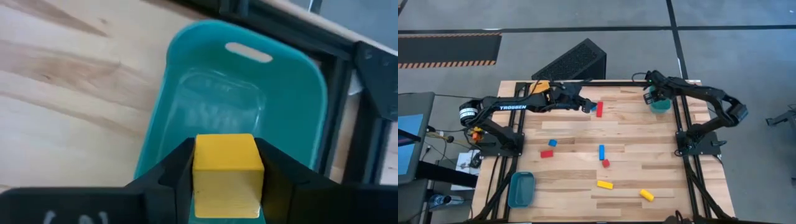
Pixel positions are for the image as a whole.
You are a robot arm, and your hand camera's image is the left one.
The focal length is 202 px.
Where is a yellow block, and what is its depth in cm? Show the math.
Location: (227, 163)
Opposite edges: (193, 176), (263, 176)
Apparent size = 263 - 193 = 70 px
True size ≈ 2.9 cm
Depth = focal length × true size / apparent size = 202 × 2.9 / 70 = 8.4 cm
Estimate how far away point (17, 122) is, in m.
0.146
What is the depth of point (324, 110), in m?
0.129
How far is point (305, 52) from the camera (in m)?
0.188
